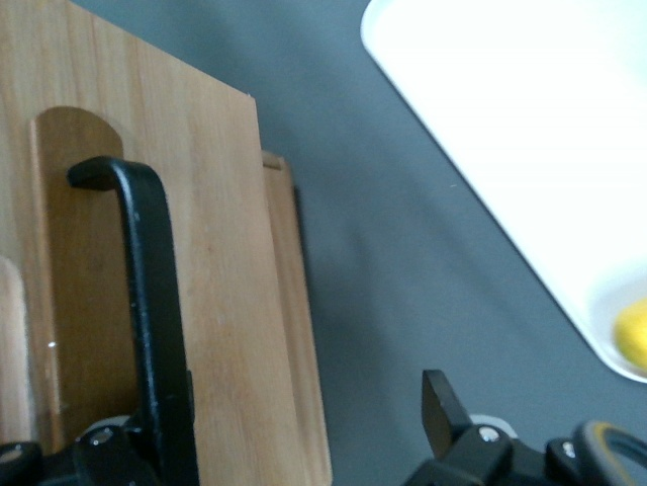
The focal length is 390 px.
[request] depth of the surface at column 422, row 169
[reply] 34.7 centimetres
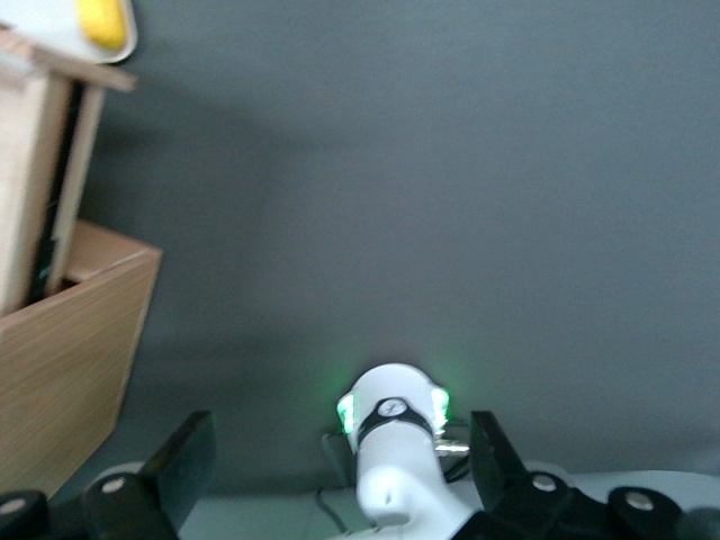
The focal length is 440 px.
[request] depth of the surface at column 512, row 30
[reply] 60.3 centimetres
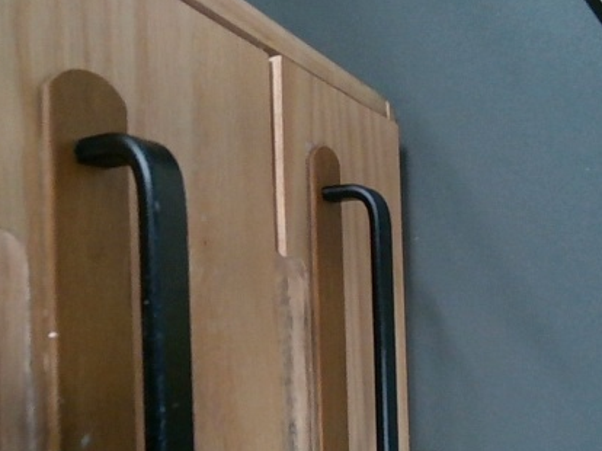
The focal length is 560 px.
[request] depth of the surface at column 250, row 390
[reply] 21.6 centimetres
